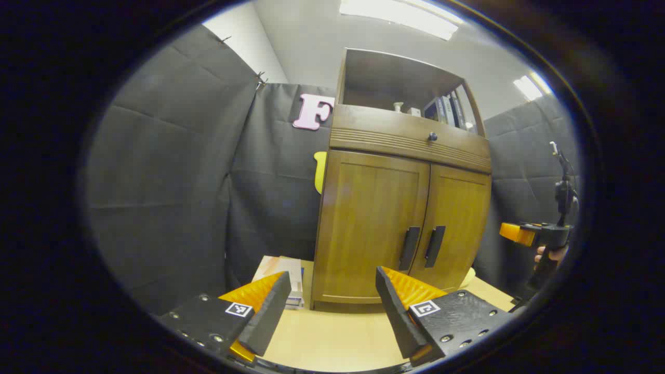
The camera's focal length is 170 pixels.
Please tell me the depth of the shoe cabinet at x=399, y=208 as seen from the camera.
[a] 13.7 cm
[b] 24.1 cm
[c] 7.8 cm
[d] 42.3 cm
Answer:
d
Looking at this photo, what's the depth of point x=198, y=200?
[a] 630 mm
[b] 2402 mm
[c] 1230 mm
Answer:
a
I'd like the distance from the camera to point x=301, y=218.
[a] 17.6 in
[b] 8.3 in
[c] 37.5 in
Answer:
c
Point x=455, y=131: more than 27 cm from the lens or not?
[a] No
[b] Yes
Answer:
b
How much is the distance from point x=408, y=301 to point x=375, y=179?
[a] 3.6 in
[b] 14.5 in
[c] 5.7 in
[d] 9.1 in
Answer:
b
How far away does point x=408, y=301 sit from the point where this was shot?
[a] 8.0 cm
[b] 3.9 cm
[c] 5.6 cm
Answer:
a
